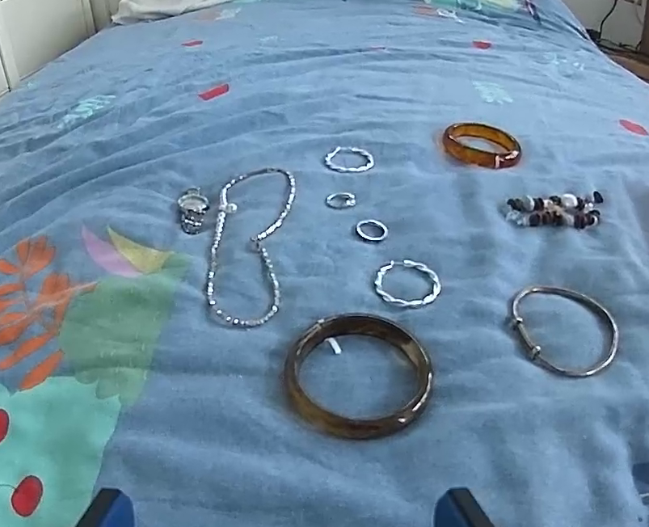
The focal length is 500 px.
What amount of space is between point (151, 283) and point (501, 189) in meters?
0.273

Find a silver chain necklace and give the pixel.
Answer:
[248,258]

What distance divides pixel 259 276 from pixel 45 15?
175.0cm

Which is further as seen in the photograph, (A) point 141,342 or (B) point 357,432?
(A) point 141,342

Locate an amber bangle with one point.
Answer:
[480,145]

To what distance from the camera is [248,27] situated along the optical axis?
97.8cm

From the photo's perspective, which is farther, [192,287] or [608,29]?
[608,29]

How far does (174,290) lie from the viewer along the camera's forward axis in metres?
0.300

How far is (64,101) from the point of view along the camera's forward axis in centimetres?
65.7

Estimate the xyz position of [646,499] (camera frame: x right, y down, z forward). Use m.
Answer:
(0.162, 0.104, 0.186)

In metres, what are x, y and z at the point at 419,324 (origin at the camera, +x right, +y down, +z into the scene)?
(0.054, 0.033, 0.277)

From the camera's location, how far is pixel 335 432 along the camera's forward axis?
22.1 cm

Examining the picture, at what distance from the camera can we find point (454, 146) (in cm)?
43.3

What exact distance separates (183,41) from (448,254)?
0.820 meters

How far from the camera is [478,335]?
268 millimetres

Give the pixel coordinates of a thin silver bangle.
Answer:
(563, 330)

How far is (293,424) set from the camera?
225mm

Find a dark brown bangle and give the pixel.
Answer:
(359, 377)

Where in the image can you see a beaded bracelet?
[553,212]

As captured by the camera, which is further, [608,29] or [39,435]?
[608,29]

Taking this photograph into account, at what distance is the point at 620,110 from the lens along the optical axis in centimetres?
62.8

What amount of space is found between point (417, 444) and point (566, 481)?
0.075 metres
